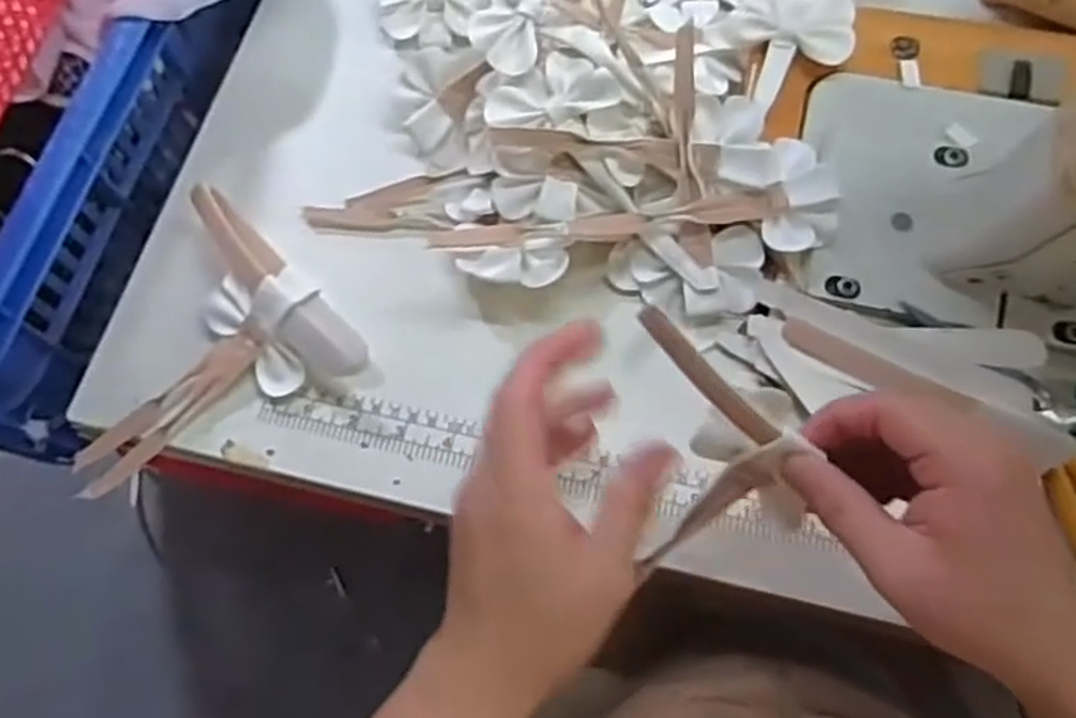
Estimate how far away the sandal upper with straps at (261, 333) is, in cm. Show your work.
Edges: (220, 192), (87, 498)
Actual size ≈ 17.7 cm
Apparent size = √((220 - 87)² + (498 - 192)²) = 334 px
Focal length ≈ 860 px
Distance = focal length · actual size / apparent size = 860 · 17.7 / 334 = 45.6 cm
